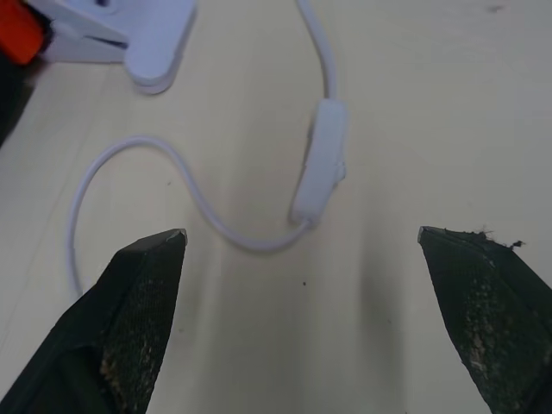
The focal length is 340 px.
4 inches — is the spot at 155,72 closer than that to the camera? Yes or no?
No.
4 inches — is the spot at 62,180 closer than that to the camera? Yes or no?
No.
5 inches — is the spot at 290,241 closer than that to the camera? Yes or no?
No.
